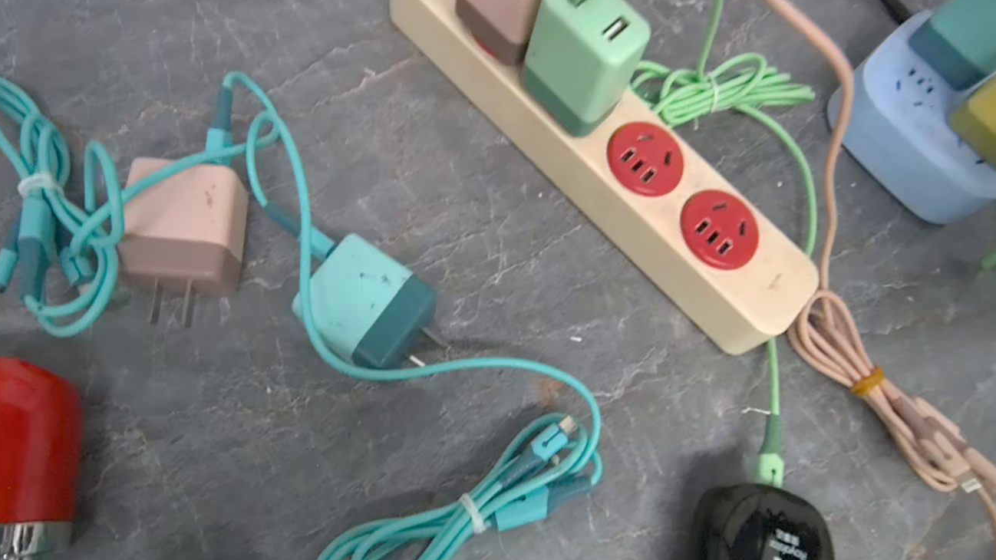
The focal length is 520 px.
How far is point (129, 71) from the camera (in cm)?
24.7
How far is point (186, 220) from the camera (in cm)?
20.1
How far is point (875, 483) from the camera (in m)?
0.243
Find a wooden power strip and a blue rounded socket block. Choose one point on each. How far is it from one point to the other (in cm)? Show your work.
Wooden power strip: at (744, 304), depth ≈ 22.4 cm
Blue rounded socket block: at (903, 141), depth ≈ 27.1 cm
Offset in the image plane ≈ 13.6 cm
Depth offset = 27.1 - 22.4 = 4.7 cm
Straight-line distance = √(offset in the image plane² + depth offset²) = √(13.6² + 4.7²) = 14.4 cm
